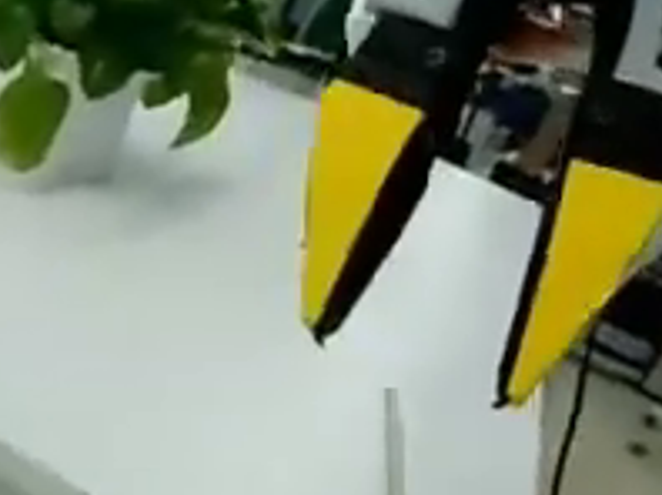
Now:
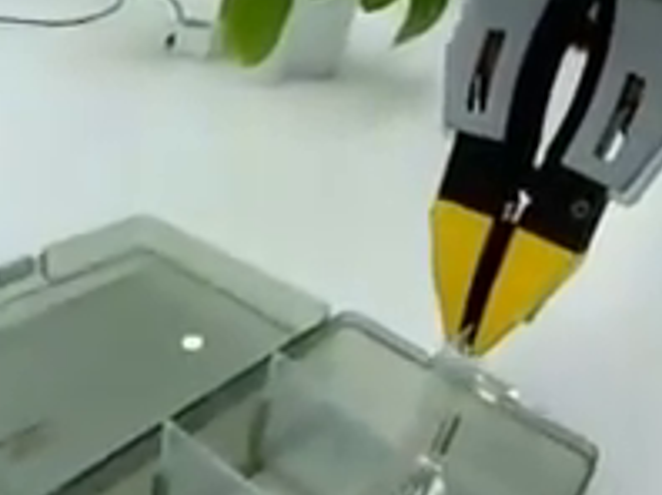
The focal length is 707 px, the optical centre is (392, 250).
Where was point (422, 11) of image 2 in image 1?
[202, 114]
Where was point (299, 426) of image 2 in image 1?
out of view
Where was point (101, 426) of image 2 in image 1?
out of view
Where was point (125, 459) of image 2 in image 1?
out of view
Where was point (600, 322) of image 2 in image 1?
[380, 463]
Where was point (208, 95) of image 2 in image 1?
out of view
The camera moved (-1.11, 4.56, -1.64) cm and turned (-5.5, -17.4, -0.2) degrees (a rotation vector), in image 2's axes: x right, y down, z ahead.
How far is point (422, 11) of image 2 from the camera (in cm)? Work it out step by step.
In image 1: (202, 114)
Lens distortion: too large to triangulate
Depth ≈ 67.6 cm
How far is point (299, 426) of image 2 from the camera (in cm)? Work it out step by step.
In image 1: out of view, so can't triangulate
Depth ≈ 27.1 cm
